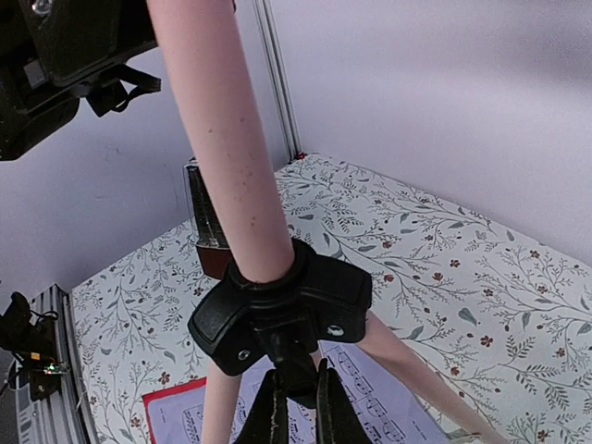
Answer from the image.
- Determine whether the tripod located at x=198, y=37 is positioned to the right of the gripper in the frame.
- no
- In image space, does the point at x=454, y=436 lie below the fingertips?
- yes
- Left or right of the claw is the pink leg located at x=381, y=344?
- right
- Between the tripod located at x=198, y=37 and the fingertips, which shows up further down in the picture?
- the fingertips
